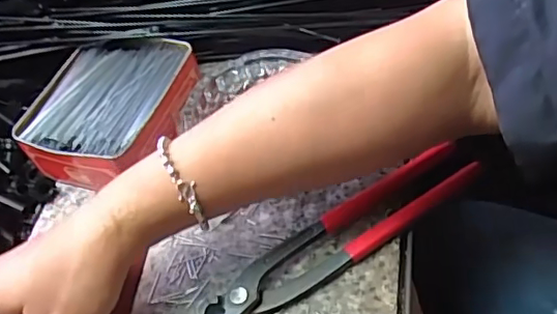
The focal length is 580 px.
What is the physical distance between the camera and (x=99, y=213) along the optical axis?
0.291 meters

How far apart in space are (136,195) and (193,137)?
4.3 centimetres

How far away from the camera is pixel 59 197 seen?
16.87 inches

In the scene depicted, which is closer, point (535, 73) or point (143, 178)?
point (535, 73)

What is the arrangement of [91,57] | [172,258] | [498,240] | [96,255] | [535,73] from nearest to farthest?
1. [535,73]
2. [96,255]
3. [172,258]
4. [91,57]
5. [498,240]

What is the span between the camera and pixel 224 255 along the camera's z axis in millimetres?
374

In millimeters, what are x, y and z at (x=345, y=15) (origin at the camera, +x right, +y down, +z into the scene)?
(51, -108, 446)

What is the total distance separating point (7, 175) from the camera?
0.434 metres

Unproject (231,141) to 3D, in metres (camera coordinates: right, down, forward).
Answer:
(-0.024, -0.008, 0.293)

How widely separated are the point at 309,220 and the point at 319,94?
4.83 inches

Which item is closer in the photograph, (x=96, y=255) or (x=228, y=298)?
(x=96, y=255)

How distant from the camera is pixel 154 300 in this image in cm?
36.0

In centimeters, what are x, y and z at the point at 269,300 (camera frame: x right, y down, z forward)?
(-0.5, 8.4, 33.8)

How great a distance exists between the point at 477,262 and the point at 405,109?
27.7 cm

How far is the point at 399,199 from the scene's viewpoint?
379 millimetres

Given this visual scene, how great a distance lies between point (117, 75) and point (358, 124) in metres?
0.227

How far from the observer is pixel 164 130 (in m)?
0.413

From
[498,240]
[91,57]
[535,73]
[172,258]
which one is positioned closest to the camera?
[535,73]

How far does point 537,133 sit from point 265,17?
0.808 feet

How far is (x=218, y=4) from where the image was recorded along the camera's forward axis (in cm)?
45.0

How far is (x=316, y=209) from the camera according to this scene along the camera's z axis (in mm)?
385

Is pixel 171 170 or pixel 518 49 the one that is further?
pixel 171 170

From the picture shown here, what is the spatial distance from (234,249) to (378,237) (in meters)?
0.093
